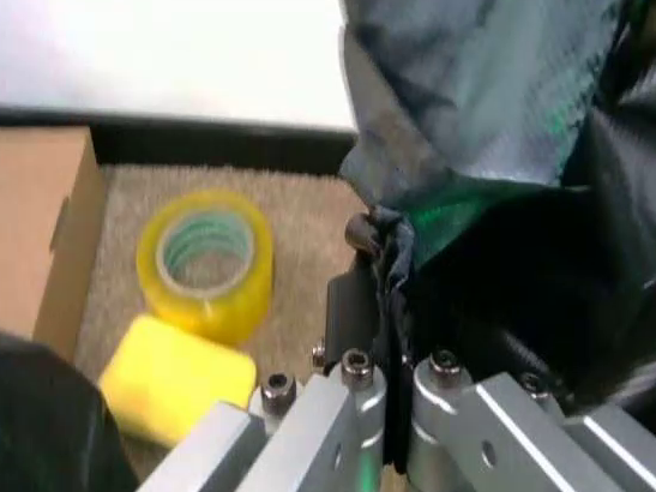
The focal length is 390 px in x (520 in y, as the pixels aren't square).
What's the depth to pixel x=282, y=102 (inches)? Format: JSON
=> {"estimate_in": 17}
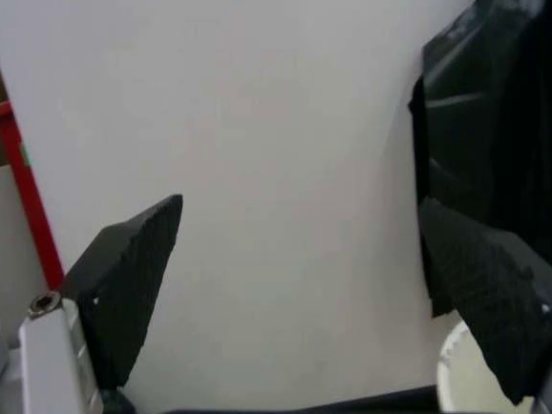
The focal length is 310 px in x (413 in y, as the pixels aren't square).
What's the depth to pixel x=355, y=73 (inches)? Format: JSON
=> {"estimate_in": 19}
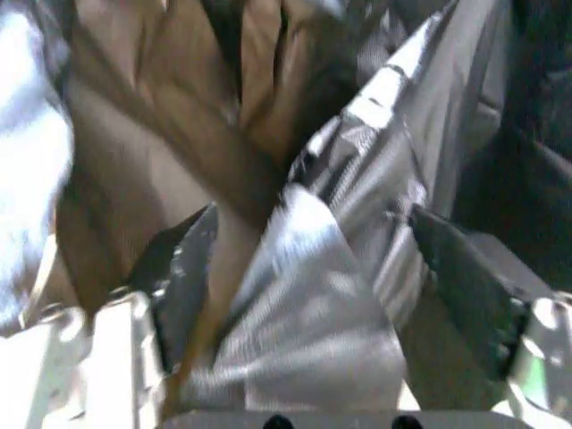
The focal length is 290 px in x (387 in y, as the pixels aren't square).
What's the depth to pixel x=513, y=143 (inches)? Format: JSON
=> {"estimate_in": 9}
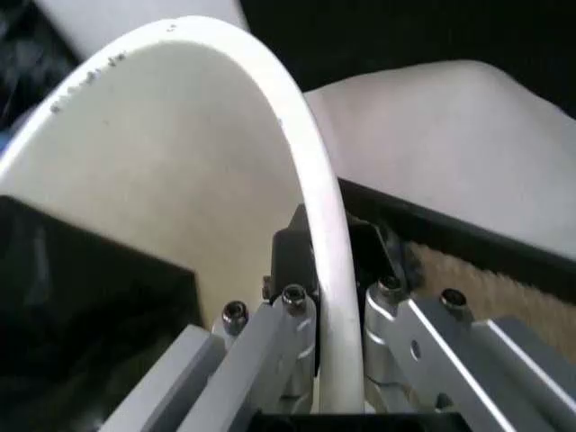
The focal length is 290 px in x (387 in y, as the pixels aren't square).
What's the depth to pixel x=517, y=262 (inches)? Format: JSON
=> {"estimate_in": 12}
